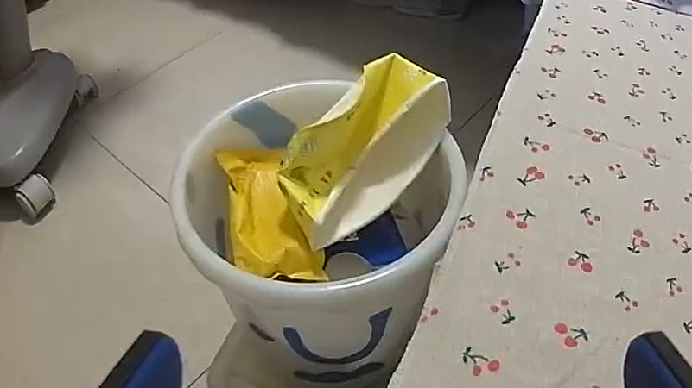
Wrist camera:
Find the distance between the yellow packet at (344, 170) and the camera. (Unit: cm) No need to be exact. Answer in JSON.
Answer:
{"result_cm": 34}
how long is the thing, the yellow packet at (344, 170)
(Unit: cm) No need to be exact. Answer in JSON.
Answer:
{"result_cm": 12}
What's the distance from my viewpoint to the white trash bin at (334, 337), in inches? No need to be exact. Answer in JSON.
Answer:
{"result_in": 12}
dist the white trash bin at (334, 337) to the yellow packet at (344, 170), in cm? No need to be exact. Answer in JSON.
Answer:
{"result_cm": 11}
